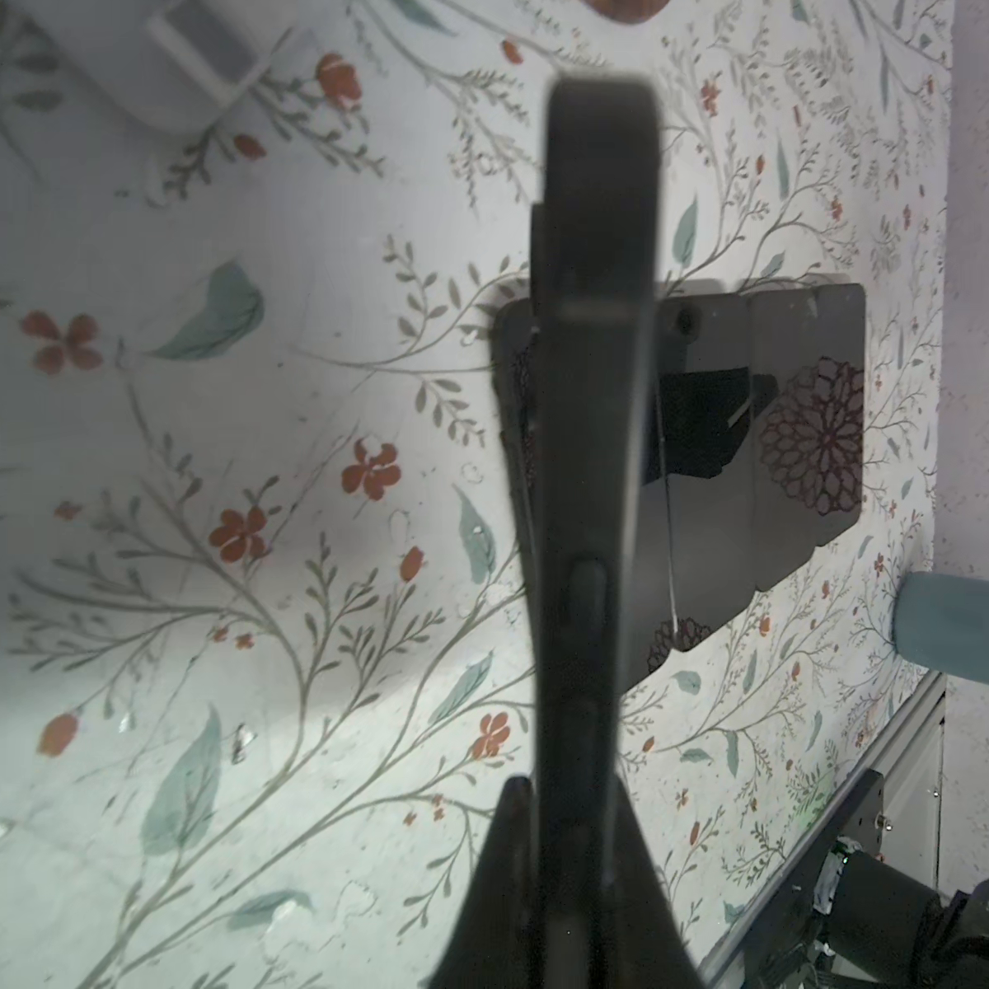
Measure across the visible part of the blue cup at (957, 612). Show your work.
Actual span ≈ 7.4 cm
Edges: (946, 673), (964, 577)
Span in pixels = √((964 − 946)² + (673 − 577)²) = 98 px
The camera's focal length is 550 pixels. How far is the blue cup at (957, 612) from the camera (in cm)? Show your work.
Distance = focal length × actual span ÷ span in pixels = 550 × 7.4 ÷ 98 = 41.5 cm
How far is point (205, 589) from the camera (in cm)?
13.1
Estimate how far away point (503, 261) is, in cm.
18.0
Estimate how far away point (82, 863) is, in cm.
12.0
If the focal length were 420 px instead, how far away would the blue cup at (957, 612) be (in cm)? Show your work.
Distance = focal length × actual span ÷ span in pixels = 420 × 7.4 ÷ 98 = 31.7 cm
